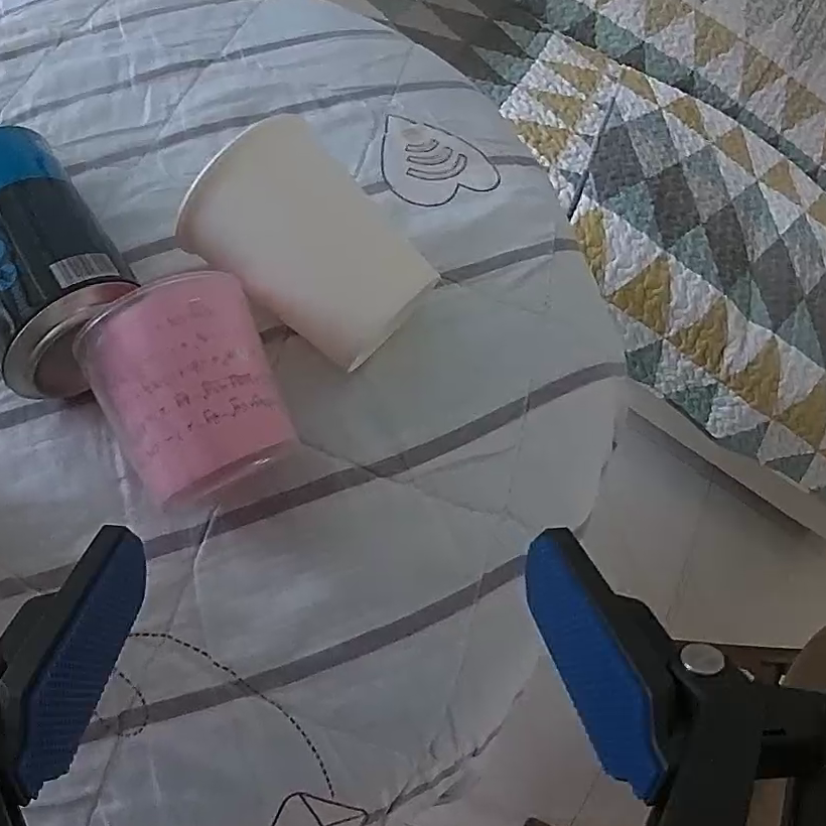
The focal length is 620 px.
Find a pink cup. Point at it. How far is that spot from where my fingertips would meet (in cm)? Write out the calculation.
Where the fingertips would meet: at (337, 549), depth ≈ 12.9 cm
Pink cup: at (178, 367), depth ≈ 19.5 cm
Ahead = object depth − fingertip depth = 19.5 − 12.9 = 6.6 cm
Right of the fingertips ≈ -5.0 cm
Down from the fingertips ≈ -4.0 cm
Distance = √(ahead² + right² + down²) = √(6.6² + (-5.0)² + (-4.0)²) = 9.2 cm
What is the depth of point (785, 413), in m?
0.717
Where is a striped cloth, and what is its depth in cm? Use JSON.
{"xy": [329, 645], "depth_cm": 21.3}
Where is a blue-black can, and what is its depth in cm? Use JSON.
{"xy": [38, 267], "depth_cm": 19.9}
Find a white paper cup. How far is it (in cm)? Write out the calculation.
Location: (273, 213)
Opposite edges: (216, 156), (392, 332)
Size in the image = √((392 − 216)² + (332 − 156)²) = 249 px
True size ≈ 9.1 cm
Depth = focal length × true size ÷ size in the image = 620 × 9.1 ÷ 249 = 22.7 cm
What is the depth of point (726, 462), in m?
0.892
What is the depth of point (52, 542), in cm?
21.7
